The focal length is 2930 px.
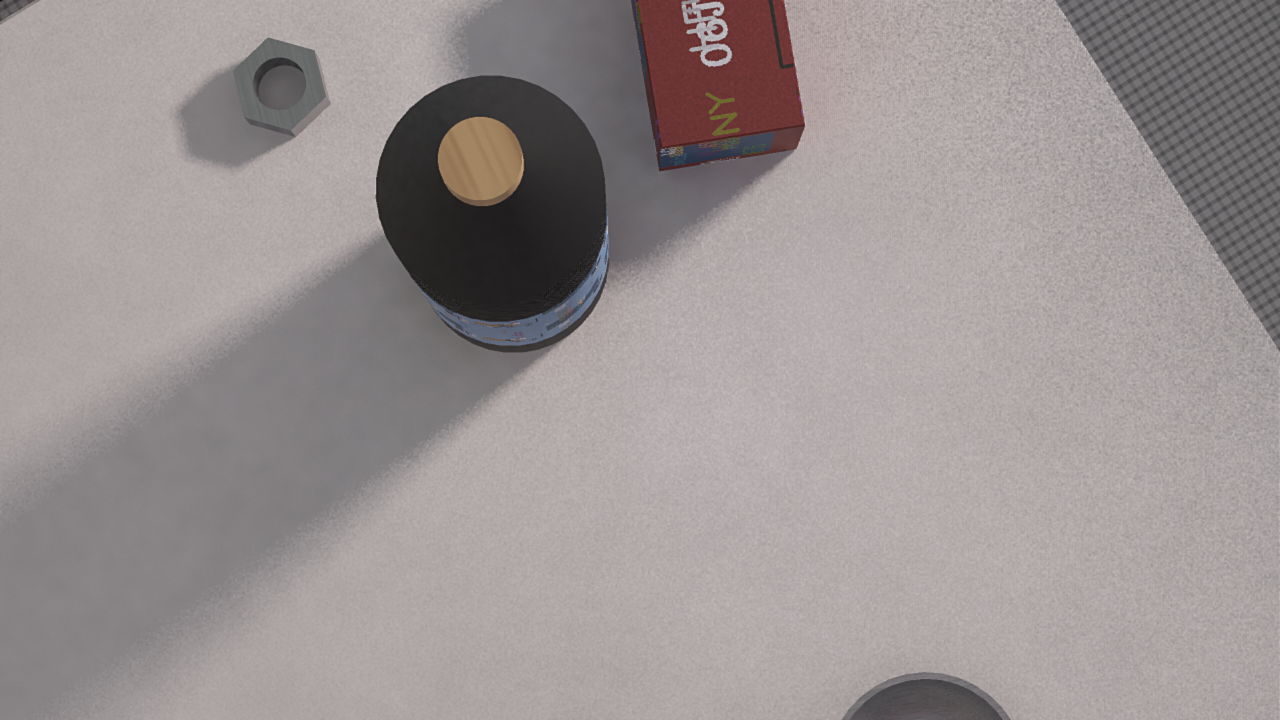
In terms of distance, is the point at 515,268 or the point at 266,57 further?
the point at 266,57

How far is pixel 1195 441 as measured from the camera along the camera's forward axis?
53.11 inches

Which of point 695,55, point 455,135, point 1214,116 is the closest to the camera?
point 455,135

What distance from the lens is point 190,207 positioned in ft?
4.45

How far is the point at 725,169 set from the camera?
1.36 m

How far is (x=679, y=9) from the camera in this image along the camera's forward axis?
129.3 centimetres

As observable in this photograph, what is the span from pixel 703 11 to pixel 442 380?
0.688 feet

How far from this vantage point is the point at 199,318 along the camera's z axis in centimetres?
135.2

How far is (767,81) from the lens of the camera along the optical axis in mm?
1291

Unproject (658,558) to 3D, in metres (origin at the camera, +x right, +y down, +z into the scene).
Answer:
(0.008, 0.091, 1.344)

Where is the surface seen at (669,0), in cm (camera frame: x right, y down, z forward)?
(1.3, -15.8, 129.3)

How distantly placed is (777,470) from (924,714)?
12.9 cm

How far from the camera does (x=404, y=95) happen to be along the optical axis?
136.0 cm

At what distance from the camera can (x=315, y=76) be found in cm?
134.0

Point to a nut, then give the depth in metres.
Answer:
[272,59], 1.343 metres

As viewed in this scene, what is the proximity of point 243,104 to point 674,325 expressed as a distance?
0.727 ft

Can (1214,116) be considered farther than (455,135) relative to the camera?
Yes

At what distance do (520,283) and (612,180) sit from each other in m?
0.26
